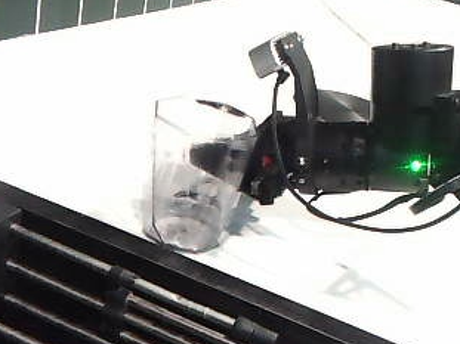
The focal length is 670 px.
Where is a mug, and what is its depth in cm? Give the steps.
Position in the image: (195, 172)
Edges: (187, 251), (209, 99)
Span in the image = √((209 - 187)² + (251 - 99)²) = 154 px
Real span ≈ 12.1 cm
Depth = focal length × real span / span in the image = 670 × 12.1 / 154 = 52.6 cm
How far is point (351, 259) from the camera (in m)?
0.57
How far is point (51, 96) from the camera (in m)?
0.73
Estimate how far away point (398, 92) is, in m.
0.49
